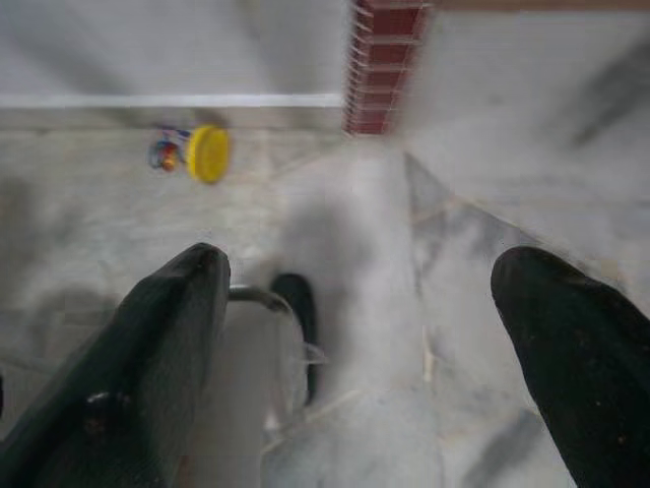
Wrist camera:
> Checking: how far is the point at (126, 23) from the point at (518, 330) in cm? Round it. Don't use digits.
forty-seven centimetres
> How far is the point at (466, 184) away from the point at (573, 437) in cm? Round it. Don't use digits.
sixty-one centimetres
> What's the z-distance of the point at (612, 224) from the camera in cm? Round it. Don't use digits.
sixty-four centimetres
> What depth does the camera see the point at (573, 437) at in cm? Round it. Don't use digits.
seven centimetres
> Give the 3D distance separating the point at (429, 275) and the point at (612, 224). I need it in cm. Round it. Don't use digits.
thirty centimetres
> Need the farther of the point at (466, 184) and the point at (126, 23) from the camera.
the point at (466, 184)
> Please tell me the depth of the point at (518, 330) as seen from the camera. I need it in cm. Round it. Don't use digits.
nine centimetres
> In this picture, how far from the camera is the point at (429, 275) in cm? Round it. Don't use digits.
sixty-four centimetres
